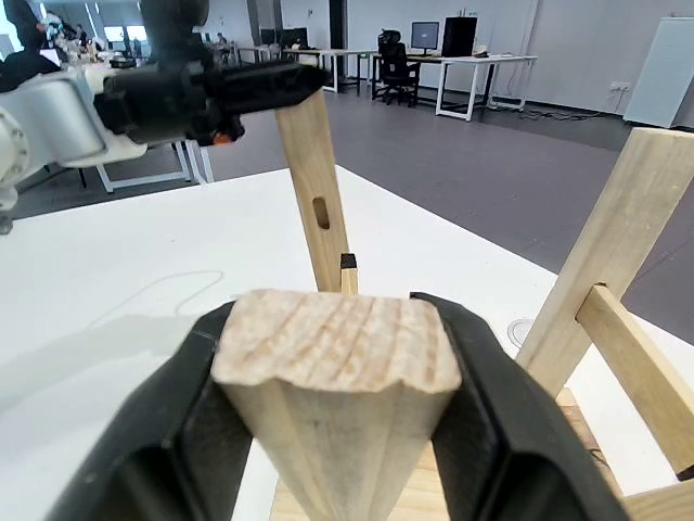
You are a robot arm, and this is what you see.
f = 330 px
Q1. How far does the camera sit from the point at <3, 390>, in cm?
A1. 30.2 cm.

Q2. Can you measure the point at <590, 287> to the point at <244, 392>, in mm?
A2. 192 mm.

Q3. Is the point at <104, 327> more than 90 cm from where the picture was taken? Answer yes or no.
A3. No.

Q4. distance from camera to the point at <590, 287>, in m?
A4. 0.179 m.

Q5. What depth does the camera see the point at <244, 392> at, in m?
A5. 0.064 m.

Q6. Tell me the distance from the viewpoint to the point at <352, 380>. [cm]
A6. 6.0 cm.

